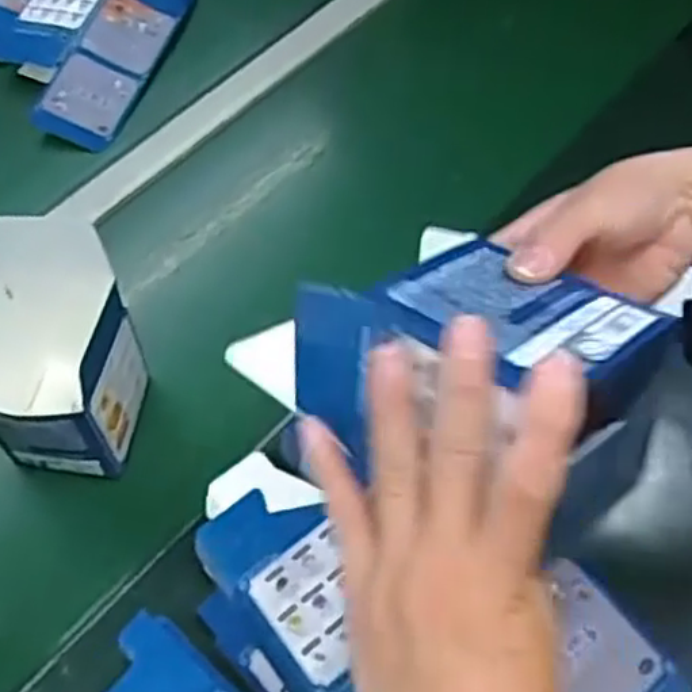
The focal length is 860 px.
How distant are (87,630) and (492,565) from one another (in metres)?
0.331

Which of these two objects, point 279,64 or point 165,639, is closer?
point 165,639

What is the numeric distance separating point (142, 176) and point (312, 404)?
0.407 meters

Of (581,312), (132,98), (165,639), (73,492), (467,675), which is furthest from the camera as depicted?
(132,98)

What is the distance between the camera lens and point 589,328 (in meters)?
0.336

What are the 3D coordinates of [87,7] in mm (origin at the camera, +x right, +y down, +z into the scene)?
(-250, -327, 773)

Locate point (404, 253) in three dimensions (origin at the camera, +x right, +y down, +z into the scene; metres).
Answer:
(0.058, -0.098, 0.903)

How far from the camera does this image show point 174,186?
756mm

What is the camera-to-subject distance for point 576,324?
0.338m

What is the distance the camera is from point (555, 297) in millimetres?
353

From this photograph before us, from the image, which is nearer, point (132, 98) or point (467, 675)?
point (467, 675)

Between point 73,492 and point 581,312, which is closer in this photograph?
point 581,312

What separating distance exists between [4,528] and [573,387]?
0.470 meters

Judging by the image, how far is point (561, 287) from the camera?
1.177 ft

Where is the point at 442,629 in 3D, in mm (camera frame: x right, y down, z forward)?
(29, 89, 302)

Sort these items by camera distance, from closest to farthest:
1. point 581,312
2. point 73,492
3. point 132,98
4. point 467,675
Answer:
point 467,675
point 581,312
point 73,492
point 132,98

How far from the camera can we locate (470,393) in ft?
1.012

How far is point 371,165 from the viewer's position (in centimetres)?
87.1

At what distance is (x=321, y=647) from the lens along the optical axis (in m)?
0.486

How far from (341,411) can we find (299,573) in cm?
15.3

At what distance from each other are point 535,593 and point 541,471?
4.6 cm

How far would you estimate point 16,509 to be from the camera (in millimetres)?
631

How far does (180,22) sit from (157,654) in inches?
23.26
